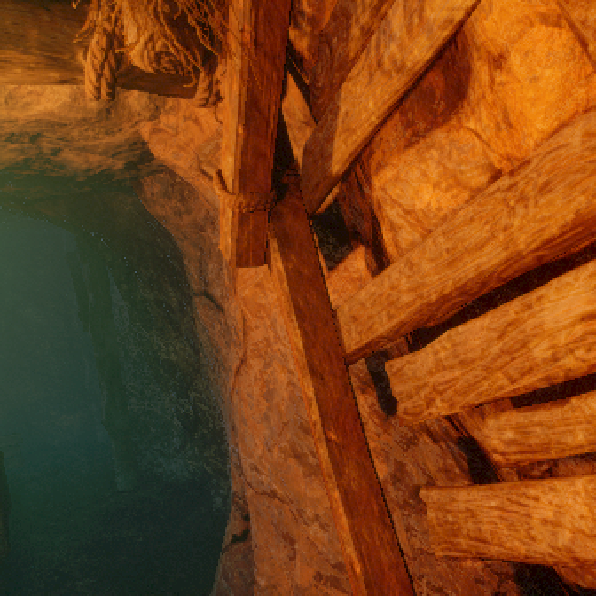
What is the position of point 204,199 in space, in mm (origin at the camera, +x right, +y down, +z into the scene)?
(-663, -716, 4567)

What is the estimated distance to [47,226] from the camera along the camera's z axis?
1099 cm

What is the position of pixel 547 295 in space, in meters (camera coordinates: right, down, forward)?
(0.63, 0.00, 1.36)

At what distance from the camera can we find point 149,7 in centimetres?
192

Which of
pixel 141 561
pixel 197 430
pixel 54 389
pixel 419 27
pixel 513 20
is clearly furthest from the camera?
pixel 54 389

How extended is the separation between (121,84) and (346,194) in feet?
3.85

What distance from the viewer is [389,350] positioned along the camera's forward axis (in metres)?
2.87

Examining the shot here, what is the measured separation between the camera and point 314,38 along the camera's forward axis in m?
2.34

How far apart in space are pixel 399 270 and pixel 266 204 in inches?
28.9

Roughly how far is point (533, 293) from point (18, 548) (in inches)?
327

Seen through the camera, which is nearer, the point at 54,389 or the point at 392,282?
the point at 392,282

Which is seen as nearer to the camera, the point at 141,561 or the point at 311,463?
the point at 311,463

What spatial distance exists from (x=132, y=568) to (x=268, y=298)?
477 centimetres

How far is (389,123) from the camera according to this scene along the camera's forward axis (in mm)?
2197

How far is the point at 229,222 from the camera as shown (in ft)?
8.17

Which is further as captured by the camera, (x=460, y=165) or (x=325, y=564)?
(x=325, y=564)

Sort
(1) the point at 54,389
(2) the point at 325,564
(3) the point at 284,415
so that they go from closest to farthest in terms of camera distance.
1. (2) the point at 325,564
2. (3) the point at 284,415
3. (1) the point at 54,389

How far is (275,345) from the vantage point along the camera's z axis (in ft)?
12.9

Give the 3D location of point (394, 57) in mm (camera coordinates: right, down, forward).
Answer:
(321, -750, 1863)

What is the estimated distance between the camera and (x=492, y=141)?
5.67 feet

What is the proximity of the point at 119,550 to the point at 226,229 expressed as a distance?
6403 mm

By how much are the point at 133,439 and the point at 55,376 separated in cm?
342

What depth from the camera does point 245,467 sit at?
4.42 m
